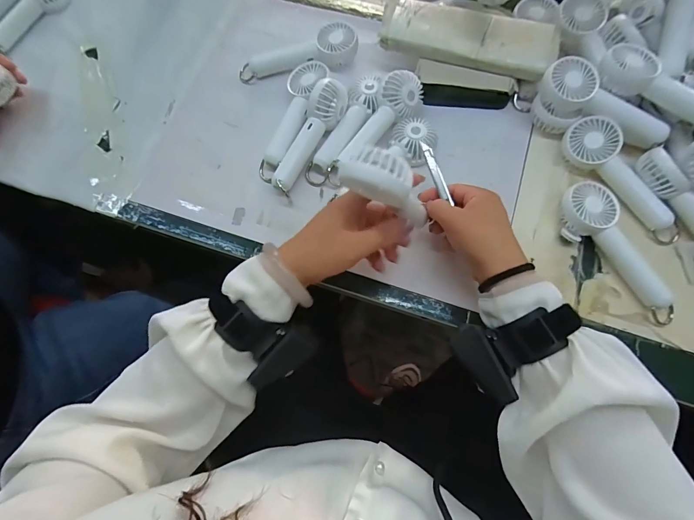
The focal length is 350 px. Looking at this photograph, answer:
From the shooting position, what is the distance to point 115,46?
1.664 ft

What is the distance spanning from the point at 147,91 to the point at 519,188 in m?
0.505

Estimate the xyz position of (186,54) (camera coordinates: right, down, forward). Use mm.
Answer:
(-232, -299, 507)

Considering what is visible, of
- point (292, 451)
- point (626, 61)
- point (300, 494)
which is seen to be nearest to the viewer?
point (300, 494)

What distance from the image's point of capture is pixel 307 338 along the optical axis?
1.059 feet

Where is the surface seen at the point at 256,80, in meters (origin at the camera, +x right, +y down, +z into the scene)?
(-0.126, -0.250, 0.485)

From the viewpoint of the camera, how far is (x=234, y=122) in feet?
1.531

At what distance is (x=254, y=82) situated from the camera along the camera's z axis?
1.590 ft

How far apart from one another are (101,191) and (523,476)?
0.553m

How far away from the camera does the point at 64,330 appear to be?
0.554m

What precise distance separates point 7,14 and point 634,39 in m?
0.855

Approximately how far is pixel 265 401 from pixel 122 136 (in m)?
0.400

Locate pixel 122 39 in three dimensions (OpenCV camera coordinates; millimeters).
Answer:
(-328, -322, 510)

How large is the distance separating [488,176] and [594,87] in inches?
5.67

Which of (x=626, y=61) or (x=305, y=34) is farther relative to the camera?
(x=305, y=34)

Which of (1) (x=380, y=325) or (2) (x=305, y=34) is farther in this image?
(1) (x=380, y=325)

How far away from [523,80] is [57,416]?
1.966ft

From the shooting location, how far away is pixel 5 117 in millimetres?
453

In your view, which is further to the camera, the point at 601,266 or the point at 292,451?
the point at 601,266

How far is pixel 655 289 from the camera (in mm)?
351

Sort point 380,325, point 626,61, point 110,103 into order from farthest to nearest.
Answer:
point 380,325, point 110,103, point 626,61

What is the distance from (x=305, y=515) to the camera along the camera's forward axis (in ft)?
0.713

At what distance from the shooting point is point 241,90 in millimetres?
482
